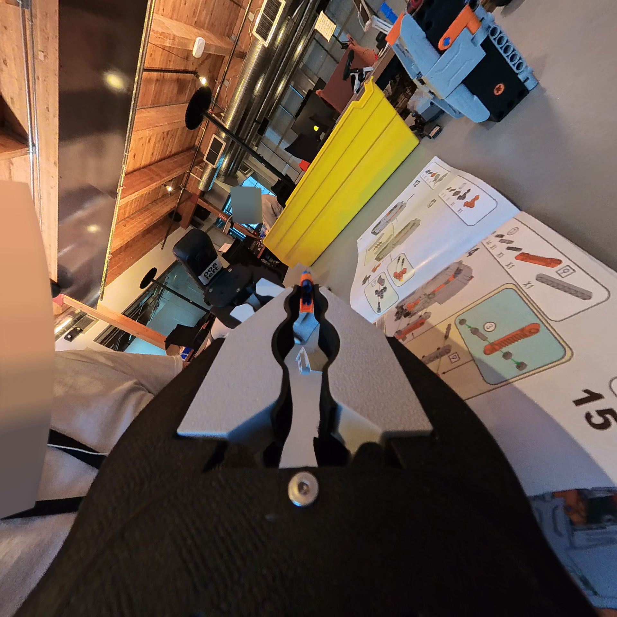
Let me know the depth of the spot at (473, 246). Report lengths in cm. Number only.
15.7

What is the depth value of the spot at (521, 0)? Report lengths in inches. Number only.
13.1

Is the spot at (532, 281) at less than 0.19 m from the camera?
Yep.

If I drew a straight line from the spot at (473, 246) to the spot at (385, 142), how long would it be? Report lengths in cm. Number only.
28.0

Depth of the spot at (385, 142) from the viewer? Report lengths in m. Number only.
0.360

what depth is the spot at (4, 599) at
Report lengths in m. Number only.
0.224

